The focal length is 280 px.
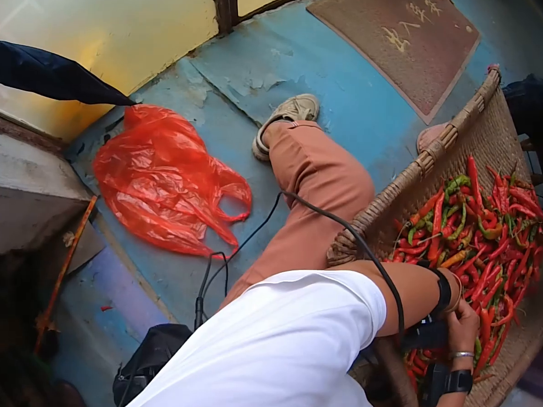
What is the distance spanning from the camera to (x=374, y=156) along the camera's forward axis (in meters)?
0.775

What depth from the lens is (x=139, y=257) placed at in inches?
26.84

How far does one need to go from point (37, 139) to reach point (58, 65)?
0.274m

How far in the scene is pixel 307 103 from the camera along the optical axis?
0.716 metres

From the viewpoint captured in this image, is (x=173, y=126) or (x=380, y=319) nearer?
(x=380, y=319)

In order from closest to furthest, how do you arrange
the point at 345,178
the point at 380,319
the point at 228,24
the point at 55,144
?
the point at 380,319, the point at 345,178, the point at 55,144, the point at 228,24

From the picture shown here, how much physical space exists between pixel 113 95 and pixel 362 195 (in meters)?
0.605

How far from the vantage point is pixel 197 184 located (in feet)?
2.269

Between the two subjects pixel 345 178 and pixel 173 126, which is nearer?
pixel 345 178

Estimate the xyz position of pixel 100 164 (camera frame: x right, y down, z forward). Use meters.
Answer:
(-0.443, -0.109, 0.631)

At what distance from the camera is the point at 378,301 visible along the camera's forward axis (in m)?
0.216

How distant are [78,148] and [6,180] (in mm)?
374

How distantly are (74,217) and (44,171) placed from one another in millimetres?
176

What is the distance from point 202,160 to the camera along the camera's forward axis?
68.5 centimetres

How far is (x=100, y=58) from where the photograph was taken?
510mm

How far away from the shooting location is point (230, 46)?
748mm

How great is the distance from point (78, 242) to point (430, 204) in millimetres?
823

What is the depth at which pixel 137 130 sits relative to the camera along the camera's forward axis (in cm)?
66.2

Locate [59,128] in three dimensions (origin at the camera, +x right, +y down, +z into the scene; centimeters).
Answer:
(-58.0, -22.3, 59.6)

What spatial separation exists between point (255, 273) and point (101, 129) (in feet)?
2.151

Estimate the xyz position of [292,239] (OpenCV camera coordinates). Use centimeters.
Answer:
(2.8, 4.5, 35.2)

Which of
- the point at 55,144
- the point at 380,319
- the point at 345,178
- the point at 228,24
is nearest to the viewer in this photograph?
the point at 380,319

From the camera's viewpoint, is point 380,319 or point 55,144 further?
point 55,144
